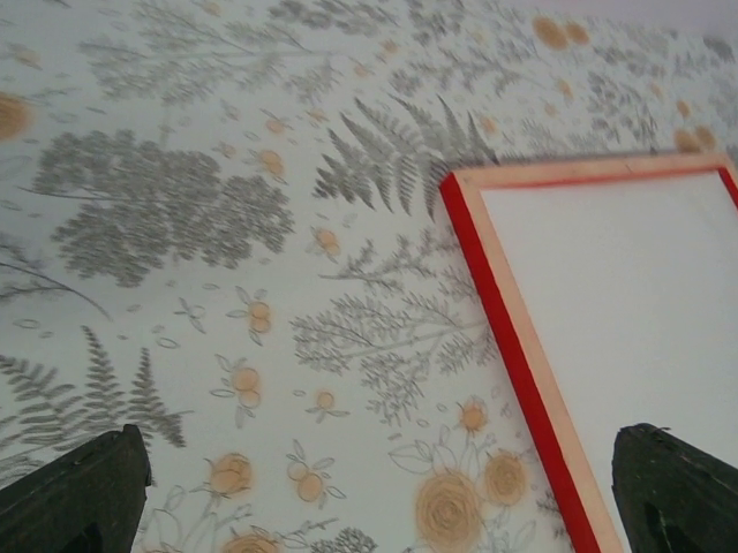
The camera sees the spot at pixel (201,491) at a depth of 222 mm.
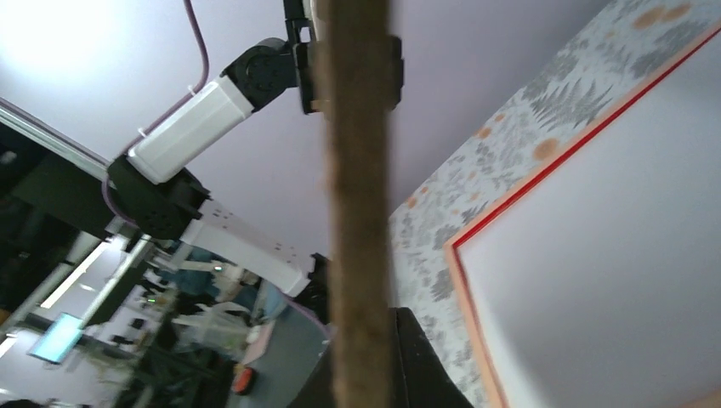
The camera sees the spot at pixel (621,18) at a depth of 579 mm.
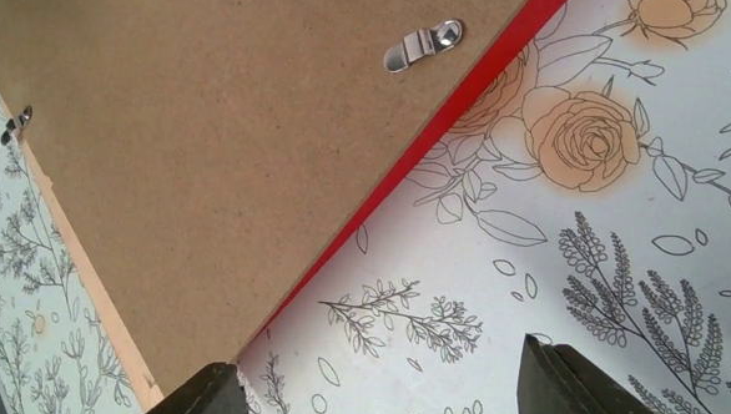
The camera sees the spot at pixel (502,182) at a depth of 153 mm.
